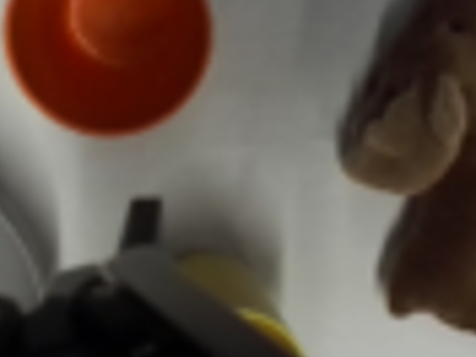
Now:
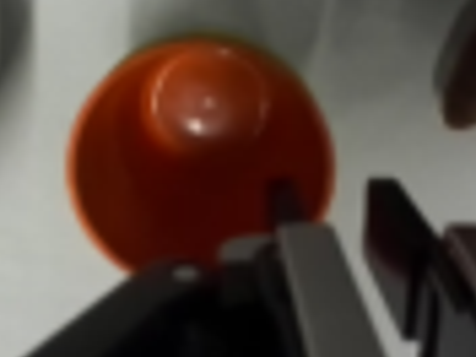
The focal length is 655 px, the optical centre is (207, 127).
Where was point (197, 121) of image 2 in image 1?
hidden
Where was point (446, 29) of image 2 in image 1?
[381, 233]
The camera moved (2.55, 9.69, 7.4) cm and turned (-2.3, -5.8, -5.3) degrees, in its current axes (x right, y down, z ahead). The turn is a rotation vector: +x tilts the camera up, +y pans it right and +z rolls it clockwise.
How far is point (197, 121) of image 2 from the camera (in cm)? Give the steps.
Same point in image 1: hidden, so can't triangulate
Estimated depth ≈ 28.1 cm
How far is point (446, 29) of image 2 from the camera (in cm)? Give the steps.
Same point in image 1: (381, 233)
Lens distortion: small
Corrected for the turn = (381, 233) rotated by (2.3, 5.8, 5.3) degrees = (443, 228)
Shift in y = 228 - 29 = 199 px
Pixels from centre = 228 - 127 = 101 px
Depth = (focal length * move down - pixels from centre * move ahead) / shift = (655 * 9.69 - 101 * 7.4) / 199 = (6346.95 - 747.4) / 199 = 5599.55 / 199 = 28.1 cm
